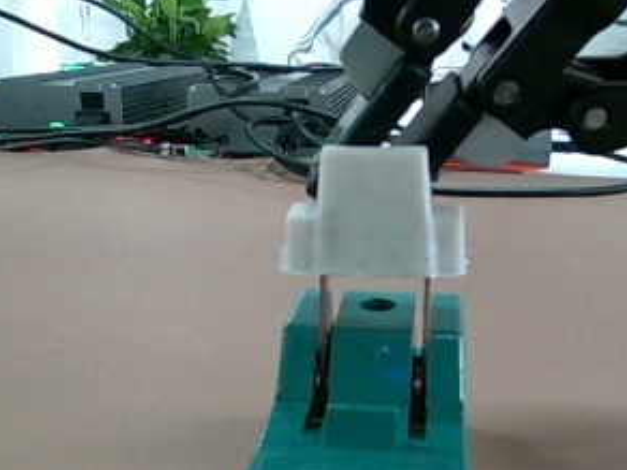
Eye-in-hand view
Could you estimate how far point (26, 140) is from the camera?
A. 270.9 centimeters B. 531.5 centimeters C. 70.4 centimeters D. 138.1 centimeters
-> C. 70.4 centimeters
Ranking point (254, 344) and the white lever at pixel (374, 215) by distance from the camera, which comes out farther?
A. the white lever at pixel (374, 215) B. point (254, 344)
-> B. point (254, 344)
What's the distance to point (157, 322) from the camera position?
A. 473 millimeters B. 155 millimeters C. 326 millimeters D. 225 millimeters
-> C. 326 millimeters
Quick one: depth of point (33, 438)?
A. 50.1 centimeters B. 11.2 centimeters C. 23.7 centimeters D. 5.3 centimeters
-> C. 23.7 centimeters
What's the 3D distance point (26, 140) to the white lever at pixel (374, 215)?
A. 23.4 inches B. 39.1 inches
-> A. 23.4 inches
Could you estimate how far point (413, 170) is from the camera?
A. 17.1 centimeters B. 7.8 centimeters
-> A. 17.1 centimeters
